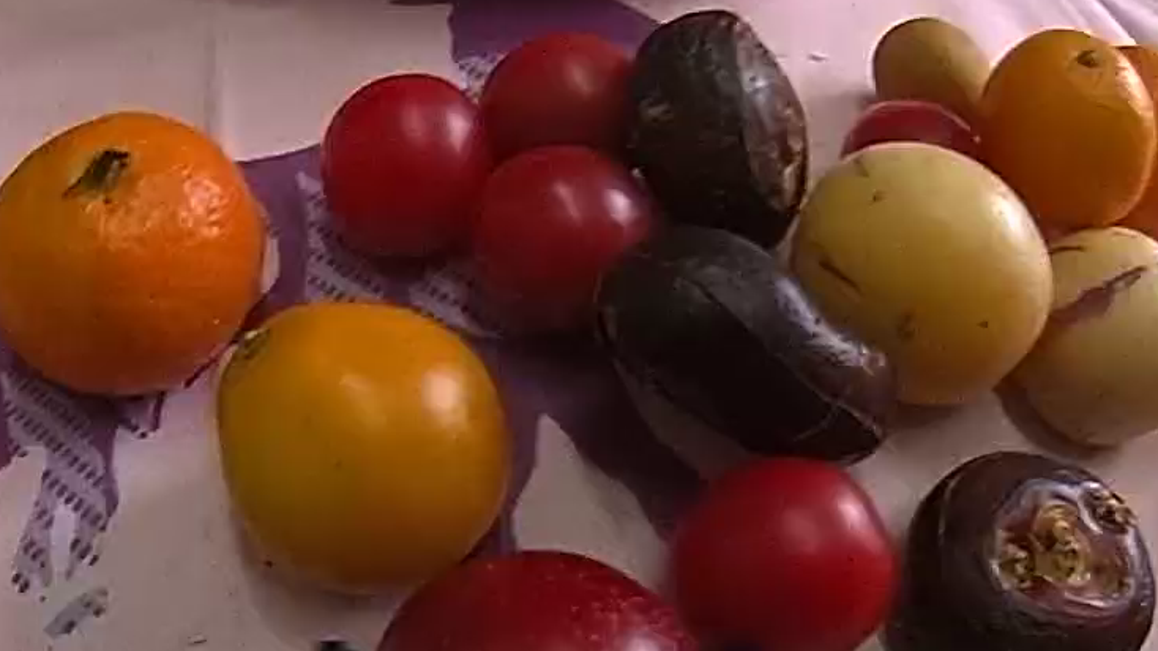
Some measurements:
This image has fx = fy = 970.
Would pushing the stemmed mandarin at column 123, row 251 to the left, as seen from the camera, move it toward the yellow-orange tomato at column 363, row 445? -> no
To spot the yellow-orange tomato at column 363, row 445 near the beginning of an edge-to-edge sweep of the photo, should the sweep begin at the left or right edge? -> left
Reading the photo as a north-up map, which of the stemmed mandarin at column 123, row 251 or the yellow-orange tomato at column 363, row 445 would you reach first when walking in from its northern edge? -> the stemmed mandarin
